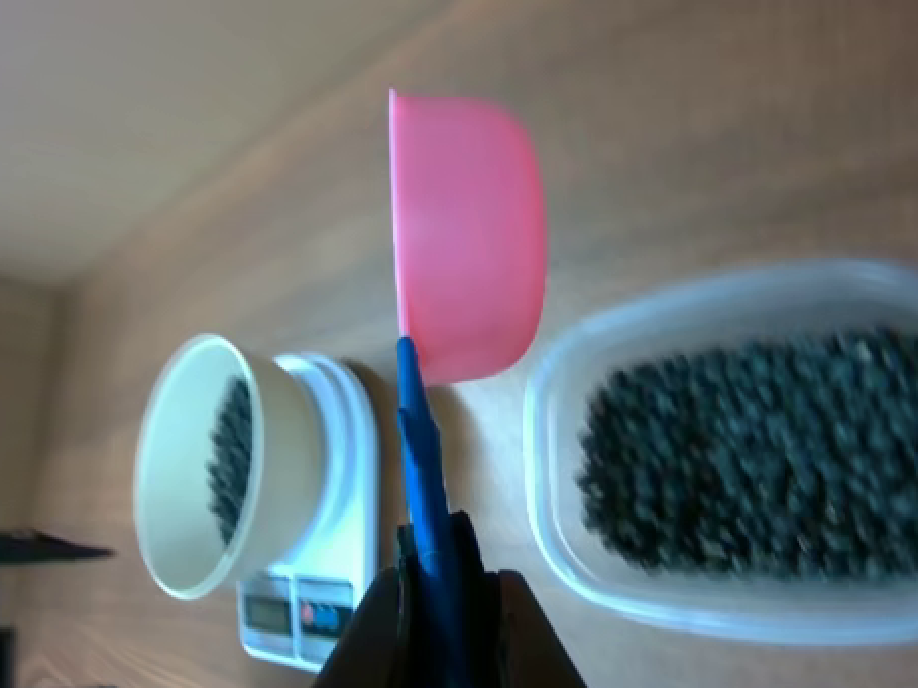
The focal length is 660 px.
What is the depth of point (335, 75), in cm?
56.6
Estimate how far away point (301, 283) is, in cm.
55.7
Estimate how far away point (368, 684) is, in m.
0.061
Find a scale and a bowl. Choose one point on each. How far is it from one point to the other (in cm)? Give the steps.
Scale: pixel (297, 602), depth: about 45.7 cm
Bowl: pixel (822, 295), depth: about 21.6 cm
Difference in the image plane: about 30.0 cm
Depth difference = 45.7 - 21.6 = 24.1 cm
Distance = sqrt(difference in the image plane^2 + depth difference^2) = sqrt(30.0^2 + 24.1^2) = 38.5 cm
